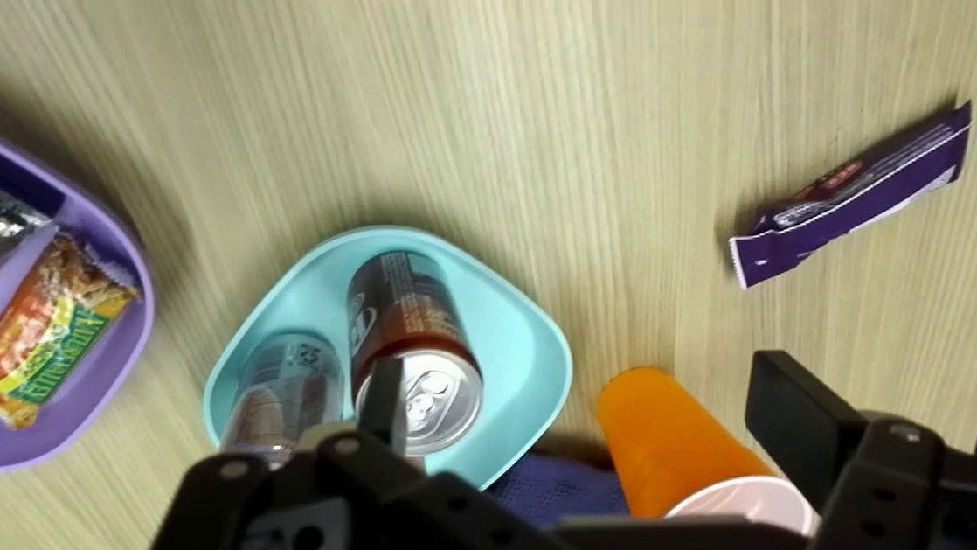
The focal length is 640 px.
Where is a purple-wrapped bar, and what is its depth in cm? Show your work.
Pixel: (916, 160)
Edges: (840, 166), (871, 222)
Apparent span = sqrt((871 - 840)^2 + (222 - 166)^2) = 64 px
Real span: about 3.7 cm
Depth = focal length * real span / apparent span = 640 * 3.7 / 64 = 37.0 cm
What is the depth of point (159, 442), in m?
0.388
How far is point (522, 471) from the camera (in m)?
0.413
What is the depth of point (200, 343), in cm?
35.8
